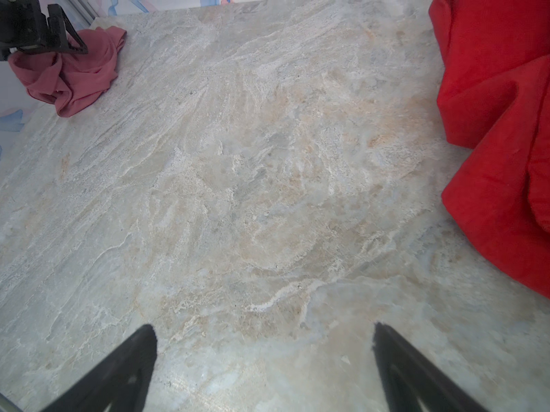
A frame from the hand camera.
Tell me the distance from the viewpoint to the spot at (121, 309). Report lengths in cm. 29
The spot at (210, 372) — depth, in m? 0.25
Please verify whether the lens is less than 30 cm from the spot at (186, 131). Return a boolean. False
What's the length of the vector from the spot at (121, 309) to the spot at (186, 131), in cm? 26
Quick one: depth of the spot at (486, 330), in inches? 8
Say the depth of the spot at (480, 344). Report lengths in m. 0.21
